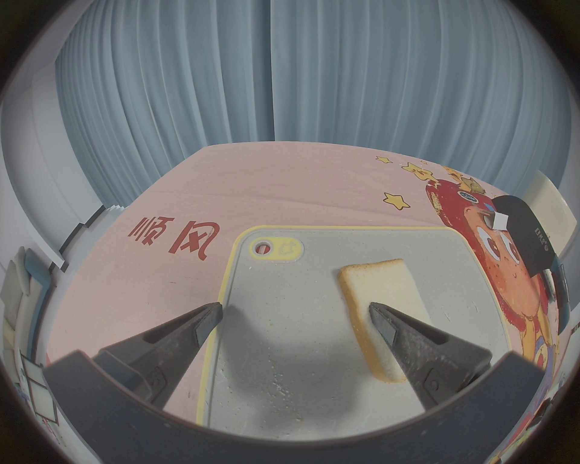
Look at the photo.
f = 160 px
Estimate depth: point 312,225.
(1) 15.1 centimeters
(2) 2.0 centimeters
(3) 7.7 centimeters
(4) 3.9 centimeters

1

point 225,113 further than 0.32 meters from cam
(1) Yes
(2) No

1

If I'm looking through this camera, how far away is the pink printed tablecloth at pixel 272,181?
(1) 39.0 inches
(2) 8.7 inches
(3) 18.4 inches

2

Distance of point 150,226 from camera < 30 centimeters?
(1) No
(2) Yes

2

